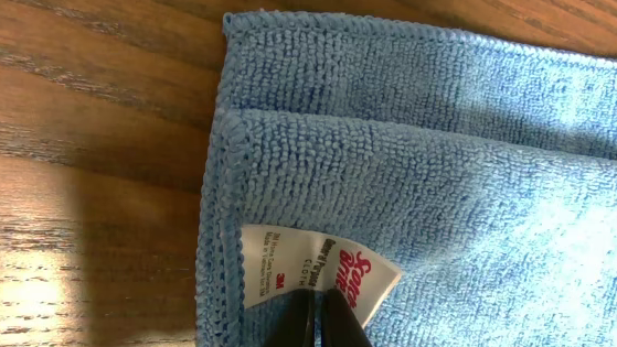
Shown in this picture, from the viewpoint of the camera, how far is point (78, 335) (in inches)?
3.26

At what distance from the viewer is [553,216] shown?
10.3cm

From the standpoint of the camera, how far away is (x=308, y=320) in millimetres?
75

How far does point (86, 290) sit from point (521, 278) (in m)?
0.120

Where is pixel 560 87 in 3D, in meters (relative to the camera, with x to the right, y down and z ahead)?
(0.080, -0.028, 0.112)

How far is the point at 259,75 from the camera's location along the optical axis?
8.2 cm

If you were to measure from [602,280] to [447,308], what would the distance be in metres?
0.066

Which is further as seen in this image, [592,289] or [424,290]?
[592,289]

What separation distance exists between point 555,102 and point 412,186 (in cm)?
6.6

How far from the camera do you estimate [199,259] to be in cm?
8.2

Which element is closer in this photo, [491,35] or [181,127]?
[181,127]

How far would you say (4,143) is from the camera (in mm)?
73

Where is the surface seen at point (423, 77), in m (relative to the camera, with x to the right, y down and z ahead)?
(0.031, -0.026, 0.095)

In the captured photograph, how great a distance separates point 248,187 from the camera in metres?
0.075

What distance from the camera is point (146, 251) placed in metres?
0.085

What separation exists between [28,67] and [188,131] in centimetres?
3.2

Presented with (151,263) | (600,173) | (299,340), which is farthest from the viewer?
(600,173)

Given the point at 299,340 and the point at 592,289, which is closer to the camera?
the point at 299,340

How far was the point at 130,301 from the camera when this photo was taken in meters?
0.086

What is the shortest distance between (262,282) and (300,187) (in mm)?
25

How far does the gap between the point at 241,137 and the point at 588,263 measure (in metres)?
0.122

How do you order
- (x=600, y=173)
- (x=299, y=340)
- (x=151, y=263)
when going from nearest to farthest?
(x=299, y=340) < (x=151, y=263) < (x=600, y=173)

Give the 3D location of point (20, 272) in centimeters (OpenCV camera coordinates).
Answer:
(-6.2, 2.1, 7.7)
